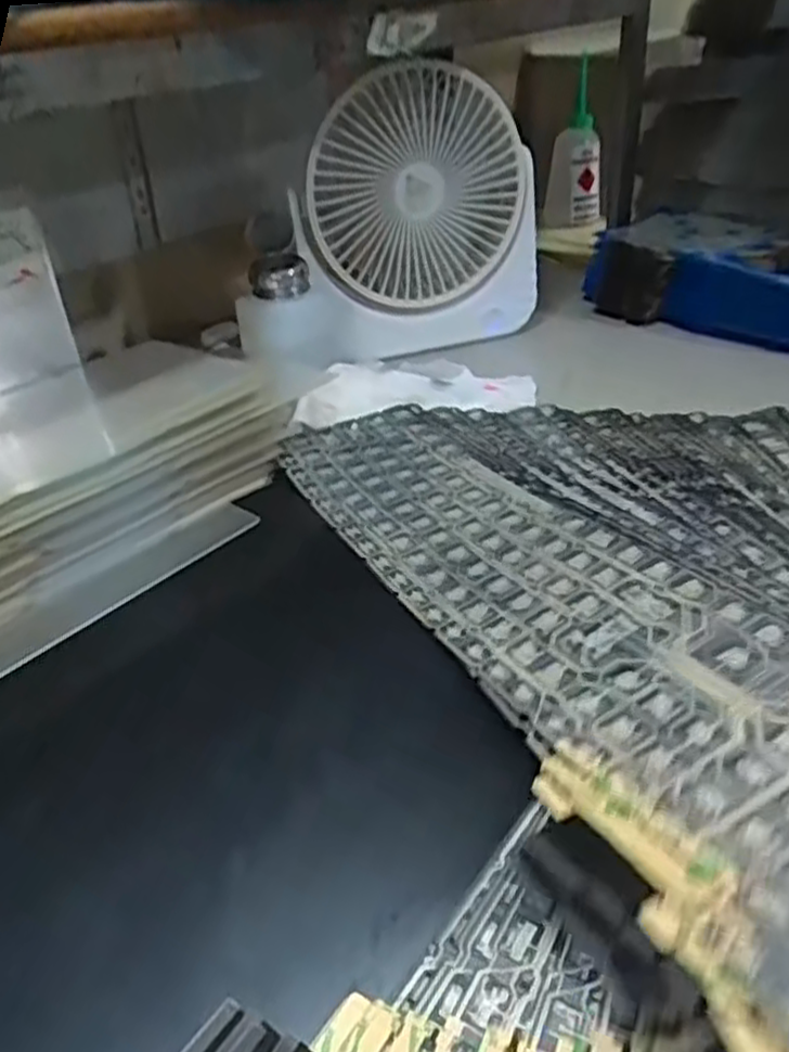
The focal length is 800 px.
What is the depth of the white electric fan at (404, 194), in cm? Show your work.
Edge pixels: (390, 60), (390, 358)
True size ≈ 21.5 cm
Apparent size = 358 − 60 = 298 px
Distance = focal length × true size / apparent size = 800 × 21.5 / 298 = 57.7 cm
